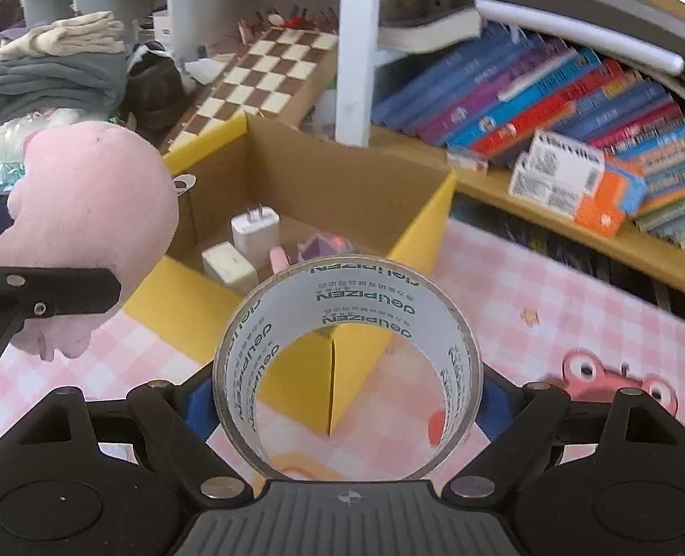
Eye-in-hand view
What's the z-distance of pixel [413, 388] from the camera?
33.1 centimeters.
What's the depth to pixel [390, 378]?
33.7 centimeters.
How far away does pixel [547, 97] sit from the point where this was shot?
42.9 centimeters.
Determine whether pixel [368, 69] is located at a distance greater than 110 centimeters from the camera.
Nope.
